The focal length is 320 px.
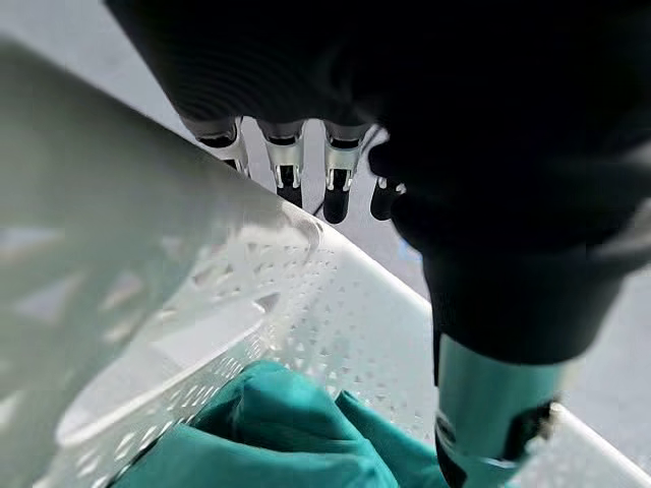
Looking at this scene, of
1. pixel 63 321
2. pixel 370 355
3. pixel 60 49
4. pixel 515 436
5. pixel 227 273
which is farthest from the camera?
pixel 60 49

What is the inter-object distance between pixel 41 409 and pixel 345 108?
0.323 ft

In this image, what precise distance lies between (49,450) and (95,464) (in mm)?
24

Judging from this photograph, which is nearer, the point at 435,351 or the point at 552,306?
the point at 552,306

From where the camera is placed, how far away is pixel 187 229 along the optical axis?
0.077 m

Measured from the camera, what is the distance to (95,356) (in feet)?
0.241

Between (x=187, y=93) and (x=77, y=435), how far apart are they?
0.101 meters

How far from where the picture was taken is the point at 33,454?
0.078m

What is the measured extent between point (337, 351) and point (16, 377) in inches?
7.10

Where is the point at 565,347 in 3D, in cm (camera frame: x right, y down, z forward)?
(5.2, 1.8, 6.8)

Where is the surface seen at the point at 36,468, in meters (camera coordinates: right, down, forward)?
(-0.076, 0.053, 0.081)

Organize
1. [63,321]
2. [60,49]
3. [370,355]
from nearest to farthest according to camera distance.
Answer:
[63,321]
[370,355]
[60,49]

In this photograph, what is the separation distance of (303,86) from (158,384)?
0.376 ft

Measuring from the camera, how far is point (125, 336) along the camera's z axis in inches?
3.09

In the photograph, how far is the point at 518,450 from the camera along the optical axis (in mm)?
88

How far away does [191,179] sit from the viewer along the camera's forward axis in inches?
2.79

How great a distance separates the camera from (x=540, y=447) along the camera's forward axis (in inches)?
7.46

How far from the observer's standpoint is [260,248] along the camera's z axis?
12.3 centimetres

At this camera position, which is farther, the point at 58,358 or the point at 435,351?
the point at 435,351

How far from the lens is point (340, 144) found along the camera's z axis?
16.3 centimetres

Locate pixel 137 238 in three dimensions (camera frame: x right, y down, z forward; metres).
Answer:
(-0.040, -0.005, 0.066)

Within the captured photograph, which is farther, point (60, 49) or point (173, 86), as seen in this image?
point (60, 49)

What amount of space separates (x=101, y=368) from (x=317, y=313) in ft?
0.508
